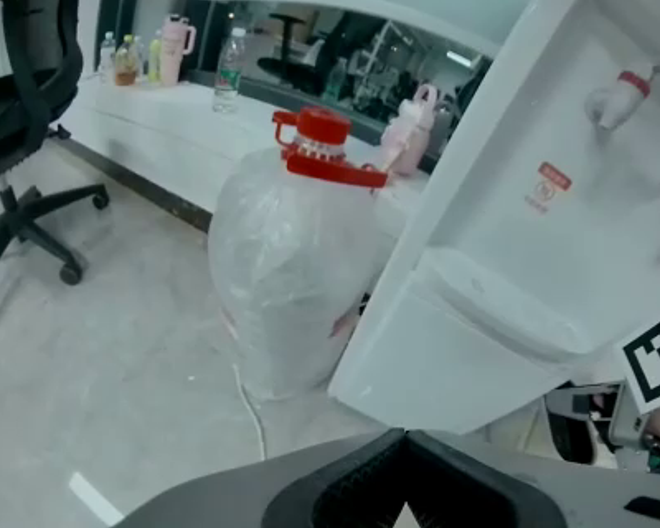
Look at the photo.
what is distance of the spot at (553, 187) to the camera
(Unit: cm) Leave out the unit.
16.9
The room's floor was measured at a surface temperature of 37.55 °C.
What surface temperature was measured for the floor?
37.55 °C
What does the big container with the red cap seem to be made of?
It seems to be made of clear or whitish plastic.
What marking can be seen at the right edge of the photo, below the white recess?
There is a black and white square pattern, like a printed marker.
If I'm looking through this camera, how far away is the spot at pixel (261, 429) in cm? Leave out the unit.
45.8
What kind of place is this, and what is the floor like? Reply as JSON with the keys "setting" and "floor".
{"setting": "indoor room, like an office", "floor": "smooth, light grey"}
